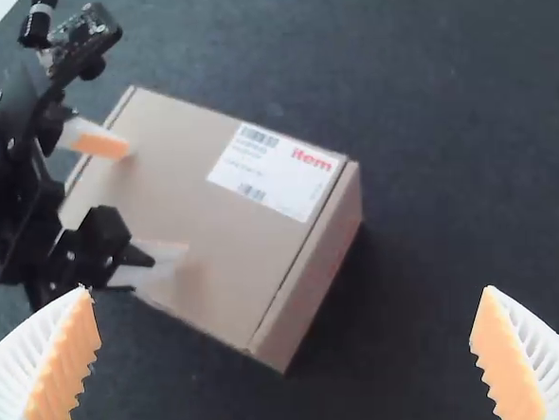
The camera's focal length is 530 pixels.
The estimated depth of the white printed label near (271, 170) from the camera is 31.4 centimeters.
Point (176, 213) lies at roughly 31.4 centimeters from the camera.
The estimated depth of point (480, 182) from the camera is 37.7 centimeters.
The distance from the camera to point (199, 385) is 34.7 centimeters.
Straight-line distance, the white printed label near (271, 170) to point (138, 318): 15.9 centimeters.
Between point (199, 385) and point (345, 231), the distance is 14.8 centimeters.
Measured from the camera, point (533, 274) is 33.9 centimeters away.
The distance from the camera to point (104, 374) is 36.0 centimeters.
